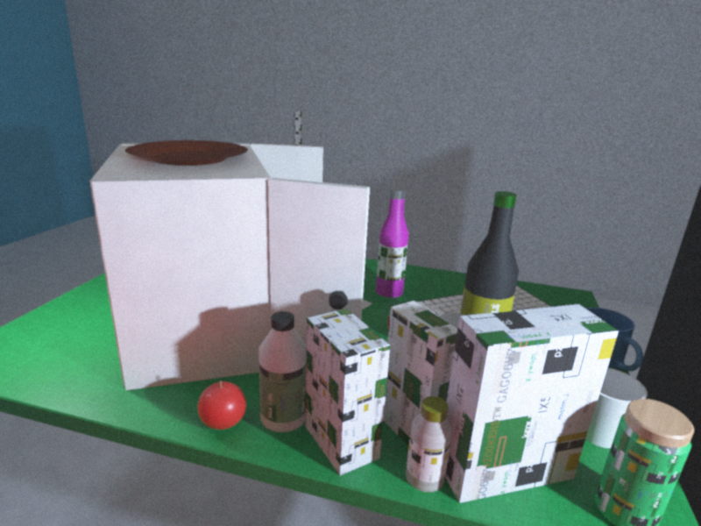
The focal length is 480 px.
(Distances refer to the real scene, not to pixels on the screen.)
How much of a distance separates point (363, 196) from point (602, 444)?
46.3 centimetres

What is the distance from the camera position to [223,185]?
0.638 m

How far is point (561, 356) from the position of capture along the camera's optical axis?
504 mm

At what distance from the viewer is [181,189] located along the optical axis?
2.050 ft

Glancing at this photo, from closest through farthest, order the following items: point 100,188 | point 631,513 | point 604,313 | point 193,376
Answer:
point 631,513 < point 100,188 < point 193,376 < point 604,313

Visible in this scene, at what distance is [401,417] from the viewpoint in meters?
0.634

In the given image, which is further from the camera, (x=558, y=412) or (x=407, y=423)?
(x=407, y=423)

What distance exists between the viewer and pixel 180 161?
2.263ft

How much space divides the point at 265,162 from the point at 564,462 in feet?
2.275

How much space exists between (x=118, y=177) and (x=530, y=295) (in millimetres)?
826

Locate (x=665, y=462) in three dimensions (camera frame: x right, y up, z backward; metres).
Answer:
(0.317, -0.200, -0.481)

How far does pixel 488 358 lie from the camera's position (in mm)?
478

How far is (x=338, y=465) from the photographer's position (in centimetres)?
58.1

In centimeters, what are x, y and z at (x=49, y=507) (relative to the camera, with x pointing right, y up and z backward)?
(-92.6, -75.1, -147.2)

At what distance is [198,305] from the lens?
69.3 centimetres

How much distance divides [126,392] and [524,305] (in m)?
0.755

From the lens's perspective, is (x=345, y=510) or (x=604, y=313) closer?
(x=604, y=313)
